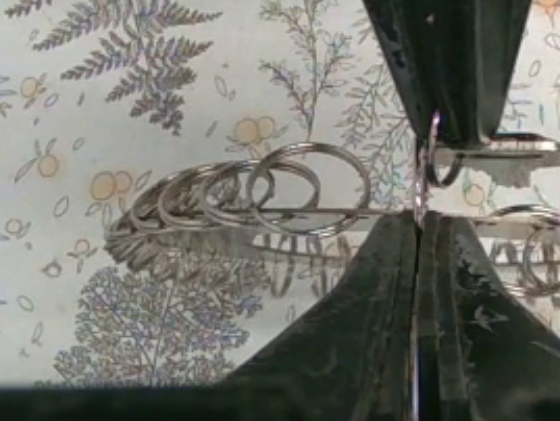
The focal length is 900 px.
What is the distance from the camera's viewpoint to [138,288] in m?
0.36

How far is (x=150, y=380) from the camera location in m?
0.36

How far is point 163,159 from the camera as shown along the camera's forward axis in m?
0.37

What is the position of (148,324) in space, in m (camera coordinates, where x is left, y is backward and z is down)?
(0.048, -0.361, 0.042)

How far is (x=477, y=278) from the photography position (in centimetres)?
10.8

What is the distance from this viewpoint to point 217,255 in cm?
35.9

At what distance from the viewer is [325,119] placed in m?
0.36

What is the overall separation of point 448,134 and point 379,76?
8.86 inches

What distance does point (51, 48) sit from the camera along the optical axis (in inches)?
15.07

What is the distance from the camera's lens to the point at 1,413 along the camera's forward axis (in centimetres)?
3.6

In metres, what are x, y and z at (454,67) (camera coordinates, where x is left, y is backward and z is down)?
(-0.025, -0.125, -0.020)

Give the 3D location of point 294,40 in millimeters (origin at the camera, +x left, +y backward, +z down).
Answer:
(-7, -366, -69)

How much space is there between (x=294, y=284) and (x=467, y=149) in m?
0.22

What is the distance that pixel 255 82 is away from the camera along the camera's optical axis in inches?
14.44
